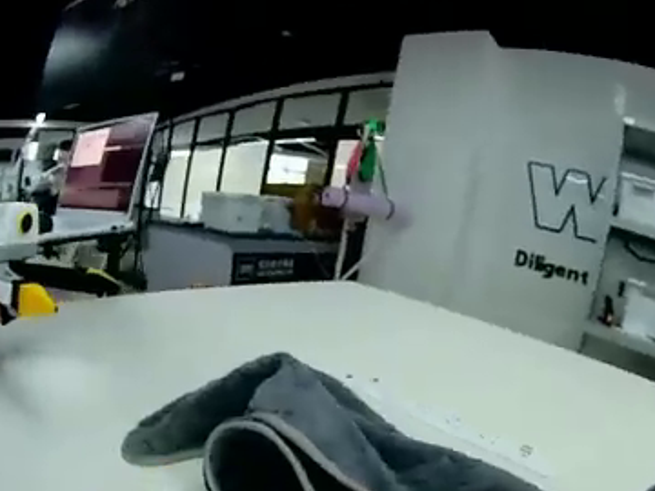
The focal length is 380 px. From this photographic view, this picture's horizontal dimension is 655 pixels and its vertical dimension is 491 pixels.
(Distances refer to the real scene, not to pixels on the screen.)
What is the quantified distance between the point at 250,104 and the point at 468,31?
3451 mm

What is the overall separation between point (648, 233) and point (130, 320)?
2.011m

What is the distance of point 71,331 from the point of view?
457 millimetres

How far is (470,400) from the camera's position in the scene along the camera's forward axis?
0.429 meters

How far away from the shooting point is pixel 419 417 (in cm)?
37.0

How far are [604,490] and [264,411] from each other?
327 millimetres

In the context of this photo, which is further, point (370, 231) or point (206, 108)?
point (206, 108)

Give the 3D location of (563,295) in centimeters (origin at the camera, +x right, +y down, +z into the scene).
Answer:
(152.0, 25.5, 215.5)

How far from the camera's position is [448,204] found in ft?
8.566

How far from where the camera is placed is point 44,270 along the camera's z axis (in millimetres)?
366

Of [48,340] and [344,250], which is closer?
[48,340]

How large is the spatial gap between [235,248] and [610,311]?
218.4 cm

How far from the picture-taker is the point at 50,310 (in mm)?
273

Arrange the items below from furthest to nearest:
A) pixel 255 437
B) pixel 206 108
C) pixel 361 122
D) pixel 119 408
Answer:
pixel 206 108 → pixel 361 122 → pixel 119 408 → pixel 255 437

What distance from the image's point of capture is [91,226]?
669 mm

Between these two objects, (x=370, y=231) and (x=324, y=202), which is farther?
(x=370, y=231)

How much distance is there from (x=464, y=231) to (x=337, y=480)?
2.566 metres

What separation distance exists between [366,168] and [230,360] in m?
2.238

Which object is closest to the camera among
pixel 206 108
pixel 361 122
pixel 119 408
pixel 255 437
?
pixel 255 437

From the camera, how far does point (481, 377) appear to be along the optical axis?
521mm

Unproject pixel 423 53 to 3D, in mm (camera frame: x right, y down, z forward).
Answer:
(701, -1572, 2743)

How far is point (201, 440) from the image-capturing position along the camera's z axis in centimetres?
26.2

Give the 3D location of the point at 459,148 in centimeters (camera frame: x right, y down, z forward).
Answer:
(90.9, -72.9, 258.7)
